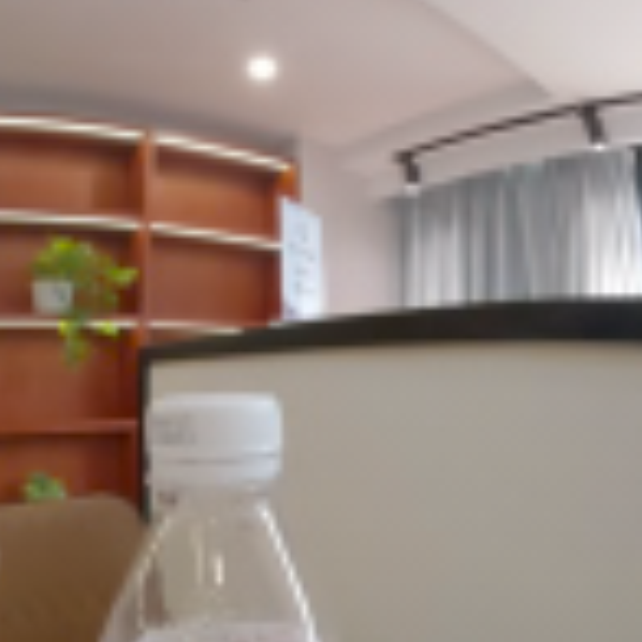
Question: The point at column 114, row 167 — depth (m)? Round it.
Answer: 2.5 m

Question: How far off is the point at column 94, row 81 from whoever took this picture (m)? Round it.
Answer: 2.2 m

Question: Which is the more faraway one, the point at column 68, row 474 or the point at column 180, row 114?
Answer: the point at column 180, row 114

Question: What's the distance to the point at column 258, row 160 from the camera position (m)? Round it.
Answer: 2.7 m

